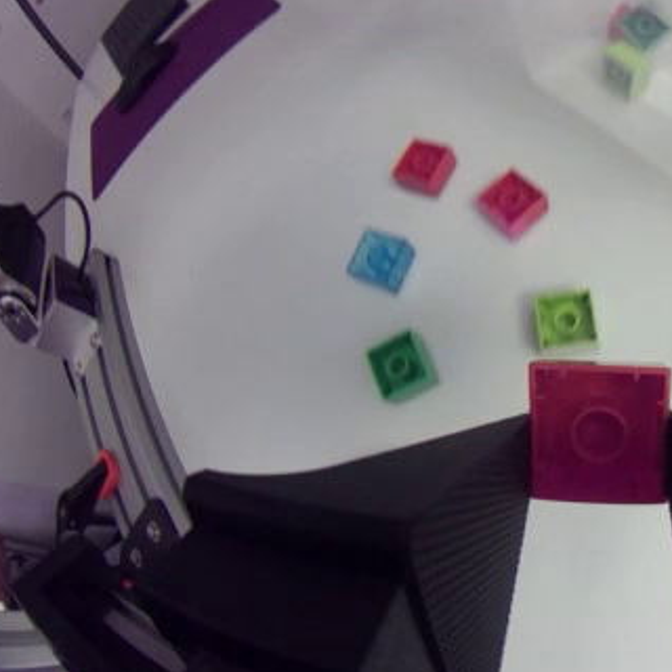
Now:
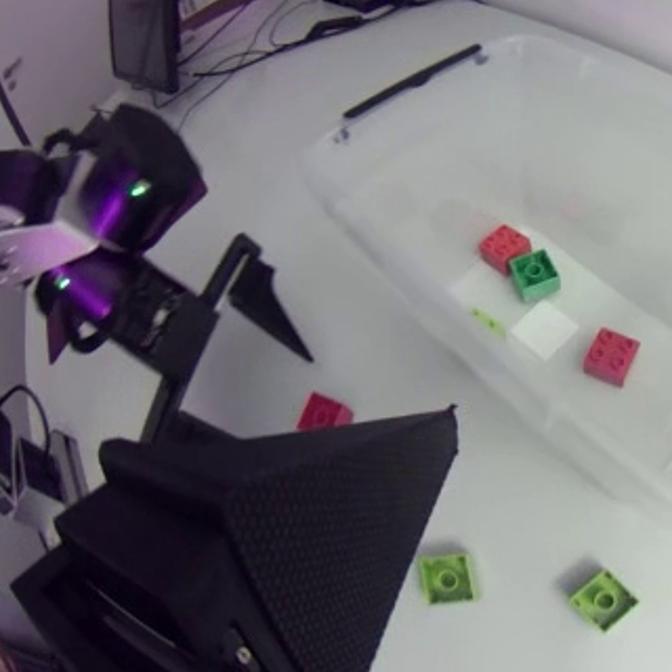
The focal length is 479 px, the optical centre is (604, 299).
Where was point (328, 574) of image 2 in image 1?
on the gripper
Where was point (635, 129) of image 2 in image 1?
out of view
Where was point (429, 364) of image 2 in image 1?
[547, 113]
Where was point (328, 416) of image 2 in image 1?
[430, 161]
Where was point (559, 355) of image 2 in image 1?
out of view
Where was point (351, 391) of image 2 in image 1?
[458, 140]
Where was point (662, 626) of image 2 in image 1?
out of view
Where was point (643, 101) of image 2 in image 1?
out of view
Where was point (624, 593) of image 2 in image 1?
out of view
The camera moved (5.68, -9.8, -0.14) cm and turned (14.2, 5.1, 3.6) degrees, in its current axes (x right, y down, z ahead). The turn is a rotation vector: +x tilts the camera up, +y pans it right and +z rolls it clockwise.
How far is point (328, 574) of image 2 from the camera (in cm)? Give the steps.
In image 1: it moves with the camera, so can't triangulate
Depth ≈ 5.2 cm
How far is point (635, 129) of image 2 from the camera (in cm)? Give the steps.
In image 1: out of view, so can't triangulate
Depth ≈ 29.1 cm
